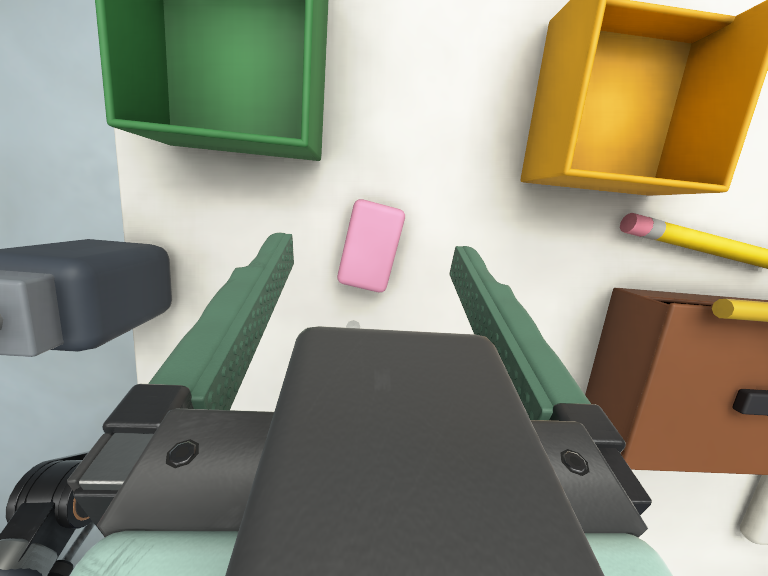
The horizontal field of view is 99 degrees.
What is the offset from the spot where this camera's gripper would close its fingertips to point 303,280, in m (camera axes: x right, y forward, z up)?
(-0.055, 0.075, -0.011)

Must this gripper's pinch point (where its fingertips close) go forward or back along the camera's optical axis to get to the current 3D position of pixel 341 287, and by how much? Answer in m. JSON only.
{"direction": "forward", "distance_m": 0.078}

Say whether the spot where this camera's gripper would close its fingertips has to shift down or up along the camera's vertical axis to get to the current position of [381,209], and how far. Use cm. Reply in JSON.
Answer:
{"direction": "up", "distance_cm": 3.5}

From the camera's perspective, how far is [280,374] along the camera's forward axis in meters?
0.260

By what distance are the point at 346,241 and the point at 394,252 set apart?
3.4 cm

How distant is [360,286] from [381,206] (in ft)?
0.185

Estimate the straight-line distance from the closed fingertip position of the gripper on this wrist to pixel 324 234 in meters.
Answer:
0.081

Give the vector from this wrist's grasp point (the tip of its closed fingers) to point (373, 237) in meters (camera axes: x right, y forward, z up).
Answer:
(-0.002, 0.052, 0.017)

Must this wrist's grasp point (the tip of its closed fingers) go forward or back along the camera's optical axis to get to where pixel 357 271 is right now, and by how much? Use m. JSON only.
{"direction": "forward", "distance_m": 0.057}

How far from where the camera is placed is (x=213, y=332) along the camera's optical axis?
9.3 cm

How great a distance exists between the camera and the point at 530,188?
0.773 feet

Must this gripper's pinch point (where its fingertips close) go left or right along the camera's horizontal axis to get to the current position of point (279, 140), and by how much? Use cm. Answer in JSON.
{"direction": "left", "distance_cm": 4.9}

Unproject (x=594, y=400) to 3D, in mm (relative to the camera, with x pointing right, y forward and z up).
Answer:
(172, 267, -92)

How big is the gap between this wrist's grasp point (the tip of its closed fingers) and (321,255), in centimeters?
8.2

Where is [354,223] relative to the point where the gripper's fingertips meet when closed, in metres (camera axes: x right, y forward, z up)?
(-0.015, 0.050, 0.026)

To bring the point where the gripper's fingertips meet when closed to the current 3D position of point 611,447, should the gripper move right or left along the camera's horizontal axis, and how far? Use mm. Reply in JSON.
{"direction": "right", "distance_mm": 56}

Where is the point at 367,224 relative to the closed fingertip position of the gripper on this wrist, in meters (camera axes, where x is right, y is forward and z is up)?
(-0.006, 0.050, 0.025)

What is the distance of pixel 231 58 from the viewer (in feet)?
0.664

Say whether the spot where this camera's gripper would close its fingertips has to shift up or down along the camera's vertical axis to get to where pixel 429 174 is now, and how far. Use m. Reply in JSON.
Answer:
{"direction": "up", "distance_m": 0.063}
